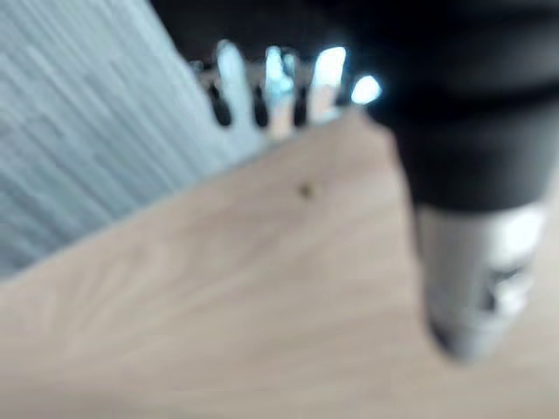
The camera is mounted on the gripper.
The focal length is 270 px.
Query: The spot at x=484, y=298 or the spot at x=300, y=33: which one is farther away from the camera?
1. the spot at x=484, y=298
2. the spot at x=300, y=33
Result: 1
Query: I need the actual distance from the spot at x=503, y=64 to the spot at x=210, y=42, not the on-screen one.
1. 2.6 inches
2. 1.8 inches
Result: 1
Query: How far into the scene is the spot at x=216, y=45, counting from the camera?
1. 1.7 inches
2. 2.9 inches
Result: 2
